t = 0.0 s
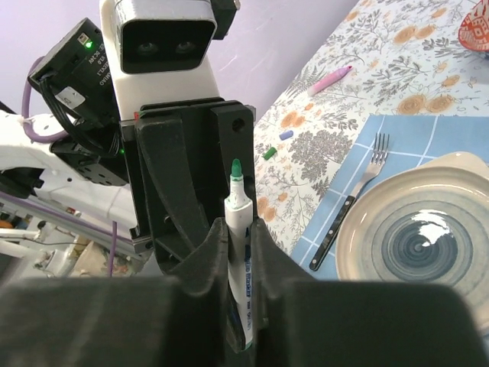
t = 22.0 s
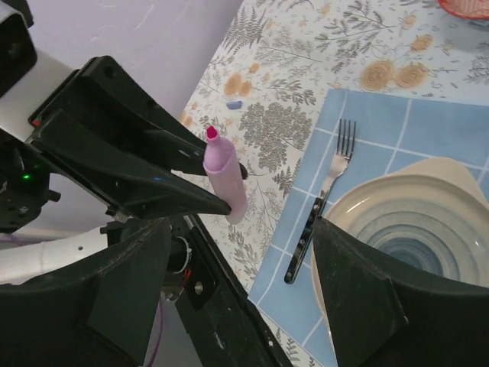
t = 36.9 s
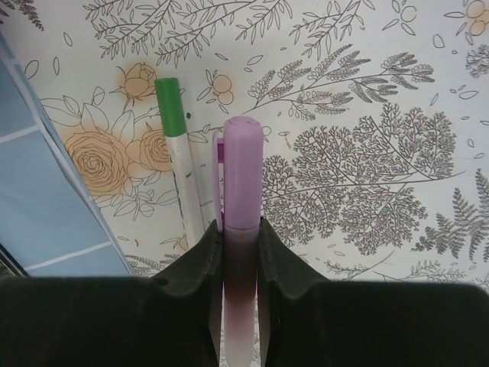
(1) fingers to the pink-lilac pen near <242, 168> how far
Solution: 48 mm
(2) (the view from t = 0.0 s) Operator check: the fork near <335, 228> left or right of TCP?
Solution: Right
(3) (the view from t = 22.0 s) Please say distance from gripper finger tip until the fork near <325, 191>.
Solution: 242 mm
